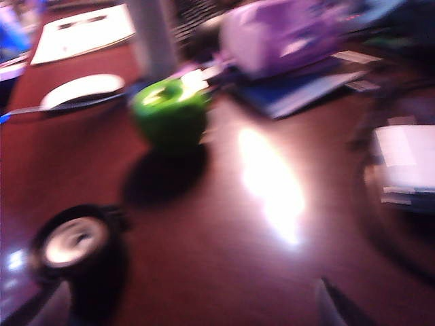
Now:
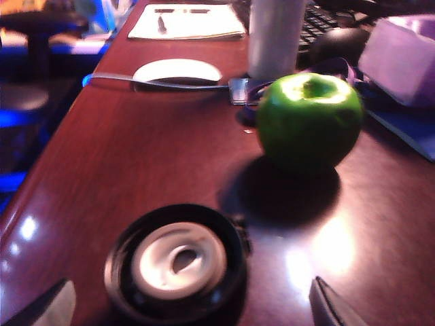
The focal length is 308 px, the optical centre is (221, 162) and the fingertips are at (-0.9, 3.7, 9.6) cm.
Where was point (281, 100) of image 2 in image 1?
[140, 110]
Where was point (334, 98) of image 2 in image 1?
[177, 100]
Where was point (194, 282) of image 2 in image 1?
[83, 253]
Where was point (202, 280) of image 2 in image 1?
[88, 250]
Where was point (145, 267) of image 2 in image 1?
[52, 253]
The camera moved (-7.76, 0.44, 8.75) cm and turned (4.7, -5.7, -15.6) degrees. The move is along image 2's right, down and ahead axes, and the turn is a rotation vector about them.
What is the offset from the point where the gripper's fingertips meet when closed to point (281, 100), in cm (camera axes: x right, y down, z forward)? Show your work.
Match in image 1: (140, 110)
Lens distortion: small
With the camera's turn undone = (140, 110) rotated by (-4.7, 5.7, 15.6) degrees = (185, 121)
Parallax in x = 185 - 281 = -96 px
Pixels from centre = 185 - 221 = -36 px
Depth = (focal length · move right - pixels from centre · move ahead) / parallax = (308 · (-7.76) - (-36) · 8.75) / (-96) = (-2390.08 - (-315)) / (-96) = -2075.08 / (-96) = 21.6 cm
Right of the camera = (x - centre x) · depth / focal length = (281 - 221) · 21.6 / 308 = 4.2 cm
Down from the camera = (y - centre y) · depth / focal length = (100 - 162) · 21.6 / 308 = -4.3 cm
From the fingertips = (right, down, depth) - fingertips = (4.2, -4.3, 21.6) - (-0.9, 3.7, 9.6) = (5.1, -8.0, 12.0) cm
Would closing now pinch that exact spot? no
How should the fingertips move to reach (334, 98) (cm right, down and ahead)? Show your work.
Match in image 1: (177, 100)
Lens distortion: small
With the camera's turn undone = (177, 100) rotated by (-4.7, 5.7, 15.6) degrees = (222, 121)
Parallax in x = 222 - 334 = -112 px
Pixels from centre = 222 - 221 = 1 px
Depth = (focal length · move right - pixels from centre · move ahead) / parallax = (308 · (-7.76) - 1 · 8.75) / (-112) = (-2390.08 - 8.75) / (-112) = -2398.83 / (-112) = 21.4 cm
Right of the camera = (x - centre x) · depth / focal length = (334 - 221) · 21.4 / 308 = 7.9 cm
Down from the camera = (y - centre y) · depth / focal length = (98 - 162) · 21.4 / 308 = -4.4 cm
From the fingertips = (right, down, depth) - fingertips = (7.9, -4.4, 21.4) - (-0.9, 3.7, 9.6) = (8.8, -8.1, 11.8) cm
Would closing now pinch that exact spot? no
